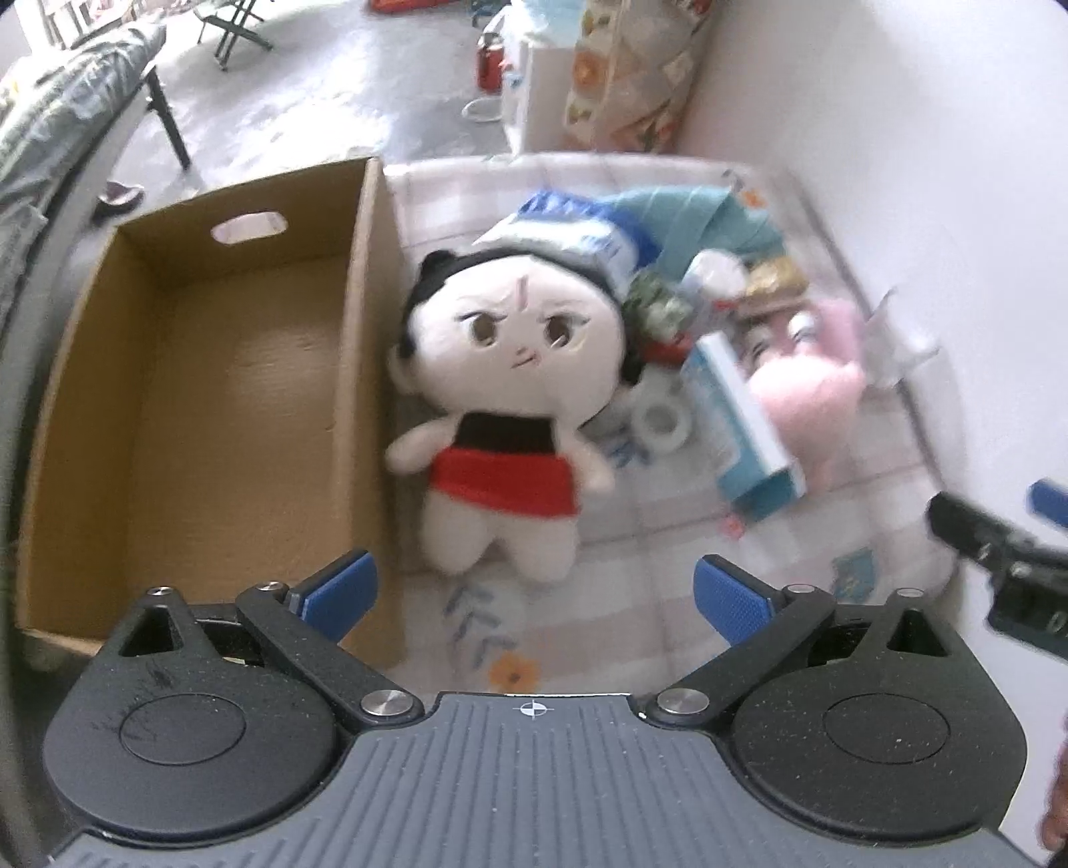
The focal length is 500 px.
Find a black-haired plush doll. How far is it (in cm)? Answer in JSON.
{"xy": [513, 338], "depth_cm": 27.8}
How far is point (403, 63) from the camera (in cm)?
124.6
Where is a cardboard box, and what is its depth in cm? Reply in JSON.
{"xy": [209, 444], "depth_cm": 35.1}
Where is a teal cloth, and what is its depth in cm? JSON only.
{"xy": [687, 221], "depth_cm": 40.3}
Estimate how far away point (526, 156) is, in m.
0.48
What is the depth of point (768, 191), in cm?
49.6
